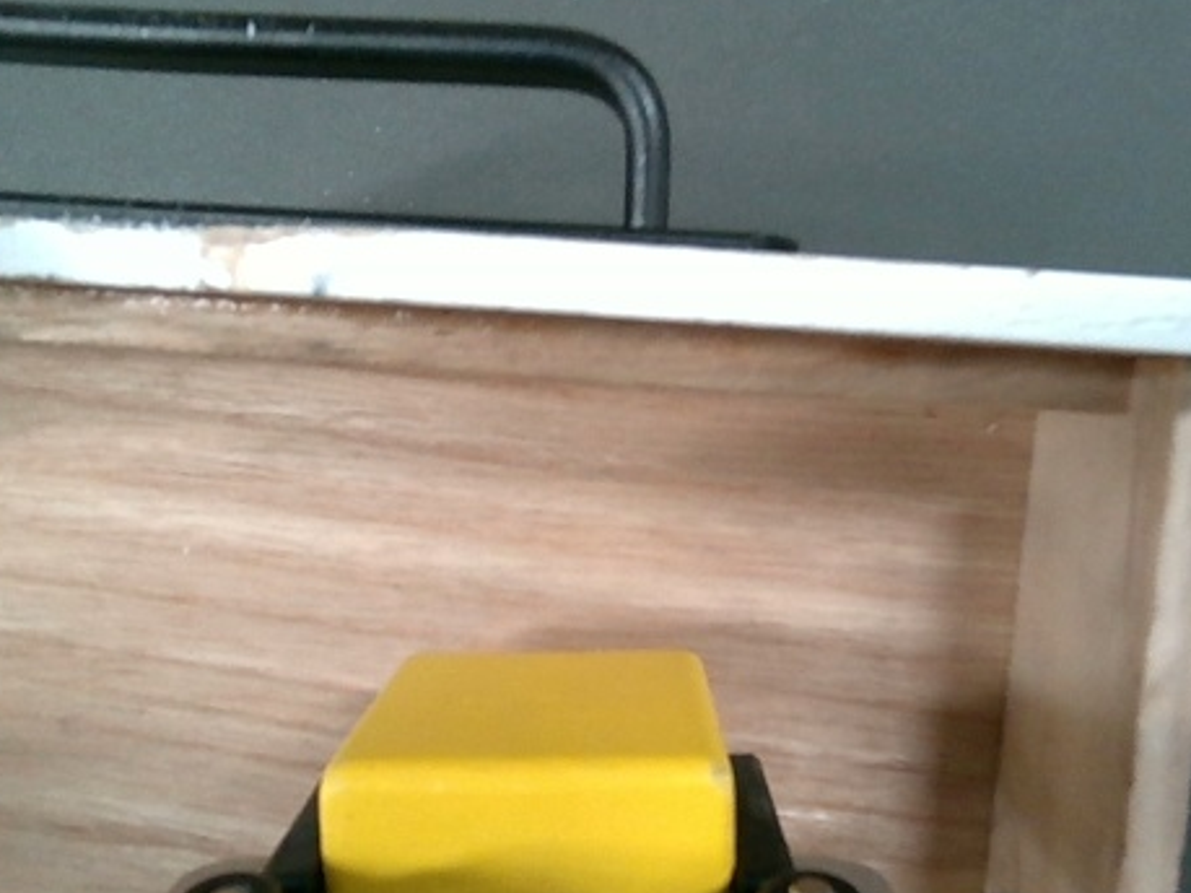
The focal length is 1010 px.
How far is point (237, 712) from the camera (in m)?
0.201
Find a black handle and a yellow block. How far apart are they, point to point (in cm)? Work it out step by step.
Black handle: pixel (437, 53), depth: about 15.3 cm
Yellow block: pixel (528, 806), depth: about 12.1 cm
Gap in the image plane: about 10.5 cm
Depth gap = 15.3 - 12.1 = 3.2 cm
Straight-line distance = sqrt(gap in the image plane^2 + depth gap^2) = sqrt(10.5^2 + 3.2^2) = 11.0 cm
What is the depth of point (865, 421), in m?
0.189
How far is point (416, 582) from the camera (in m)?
0.196
